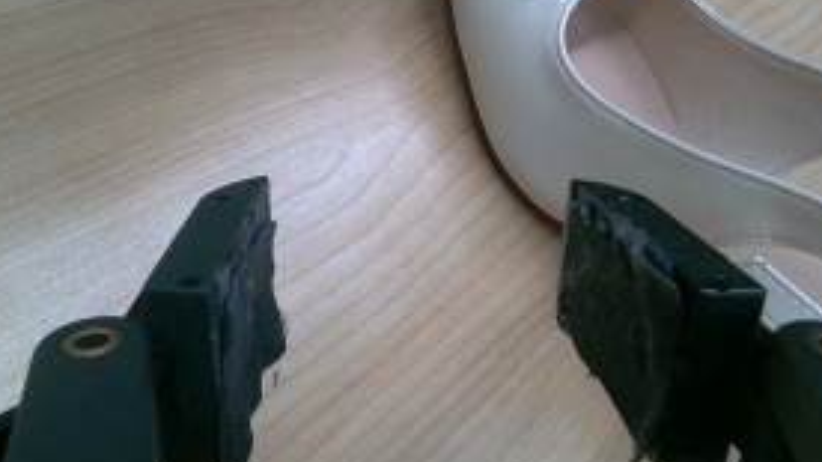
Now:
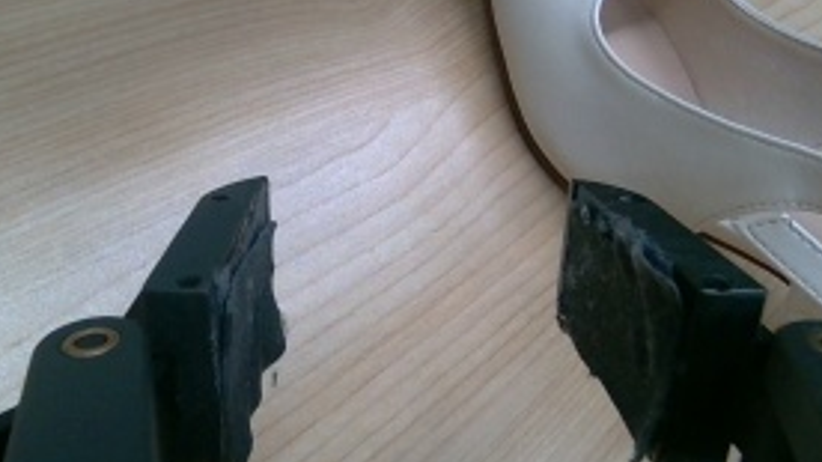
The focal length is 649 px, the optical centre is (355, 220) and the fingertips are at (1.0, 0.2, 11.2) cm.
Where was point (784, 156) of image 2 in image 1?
[757, 188]
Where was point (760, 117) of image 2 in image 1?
[735, 133]
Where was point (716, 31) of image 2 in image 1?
[689, 41]
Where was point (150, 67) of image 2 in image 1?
[91, 108]
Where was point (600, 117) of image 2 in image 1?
[567, 142]
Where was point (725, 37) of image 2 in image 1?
[698, 48]
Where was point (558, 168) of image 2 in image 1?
[526, 193]
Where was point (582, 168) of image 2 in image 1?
[550, 193]
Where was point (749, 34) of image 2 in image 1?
[722, 46]
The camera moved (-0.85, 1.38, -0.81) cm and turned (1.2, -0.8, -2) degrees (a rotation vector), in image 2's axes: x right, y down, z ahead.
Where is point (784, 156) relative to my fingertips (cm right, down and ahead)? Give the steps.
In image 1: (757, 188)
Lens distortion: small
With the camera's turn undone = (757, 188) rotated by (-1.2, 0.8, 2) degrees = (770, 216)
Parallax in y = 216 - 156 = 60 px
Pixels from centre = 216 - 220 = -4 px
Depth = (focal length * move down - pixels from centre * move ahead) / parallax = (649 * 1.38 - (-4) * (-0.81)) / 60 = (895.62 - 3.24) / 60 = 892.38 / 60 = 14.9 cm
Right of the camera ~ 10.0 cm
Down from the camera ~ -1.5 cm
From the fingertips = (right, down, depth) - fingertips = (10.0, -1.5, 14.9) - (1.0, 0.2, 11.2) = (9.0, -1.7, 3.7) cm
Between the fingers? no
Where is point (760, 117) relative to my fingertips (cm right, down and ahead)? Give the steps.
In image 1: (735, 133)
Lens distortion: small
With the camera's turn undone = (735, 133) rotated by (-1.2, 0.8, 2) degrees = (749, 160)
Parallax in y = 160 - 117 = 43 px
Pixels from centre = 160 - 220 = -60 px
Depth = (focal length * move down - pixels from centre * move ahead) / parallax = (649 * 1.38 - (-60) * (-0.81)) / 43 = (895.62 - 48.6) / 43 = 847.02 / 43 = 19.7 cm
Right of the camera ~ 12.5 cm
Down from the camera ~ -3.2 cm
From the fingertips = (right, down, depth) - fingertips = (12.5, -3.2, 19.7) - (1.0, 0.2, 11.2) = (11.5, -3.4, 8.5) cm
Between the fingers? no
